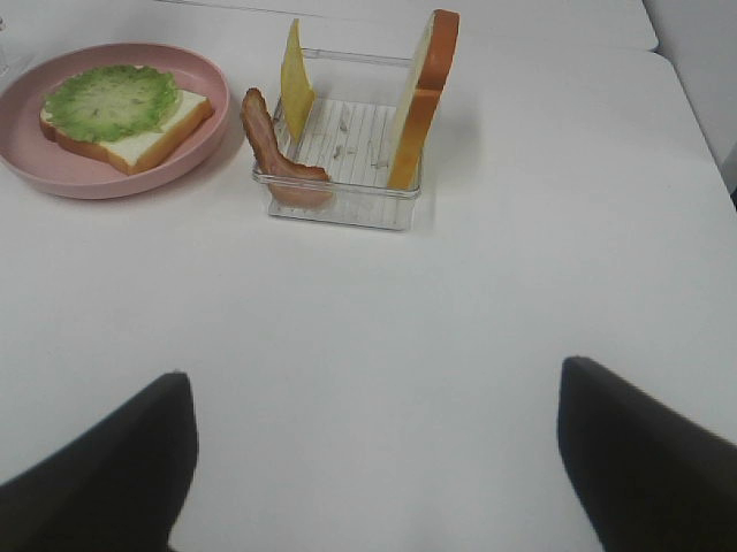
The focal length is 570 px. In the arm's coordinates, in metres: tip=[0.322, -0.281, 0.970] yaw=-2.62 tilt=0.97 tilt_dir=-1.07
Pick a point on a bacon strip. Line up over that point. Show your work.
Bacon strip: pixel (255, 114)
Going straight down, the gripper lands: below the image
Gap right in the image: about -0.073 m
Gap up in the image: about 0.293 m
Image right, in the arm's axes = (cos(yaw), sin(yaw)) = (cos(-2.62), sin(-2.62)) = (-0.867, -0.498)
Image up, in the arm's axes = (-sin(yaw), cos(yaw)) = (0.498, -0.867)
Move = gap right * image right + gap up * image up = -0.073 * (-0.867, -0.498) + 0.293 * (0.498, -0.867) = (0.209, -0.218) m
Goal = tip + move = (0.322, -0.281) + (0.209, -0.218) = (0.531, -0.499) m
Length of the move = sqrt(0.209^2 + (-0.218)^2) = 0.302 m
Already lined up (within 0.02 m)? 0.302 >= 0.02, so no
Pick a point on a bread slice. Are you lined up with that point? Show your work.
Bread slice: pixel (435, 46)
Going straight down, the gripper lands: below the image
Gap right in the image: about 0.060 m
Gap up in the image: about 0.319 m
Image right, in the arm's axes = (cos(yaw), sin(yaw)) = (cos(-2.62), sin(-2.62)) = (-0.867, -0.498)
Image up, in the arm's axes = (-sin(yaw), cos(yaw)) = (0.498, -0.867)
Move = gap right * image right + gap up * image up = 0.060 * (-0.867, -0.498) + 0.319 * (0.498, -0.867) = (0.107, -0.306) m
Goal = tip + move = (0.322, -0.281) + (0.107, -0.306) = (0.429, -0.587) m
Length of the move = sqrt(0.107^2 + (-0.306)^2) = 0.324 m
Lined up (within 0.02 m)? 0.324 >= 0.02, so no
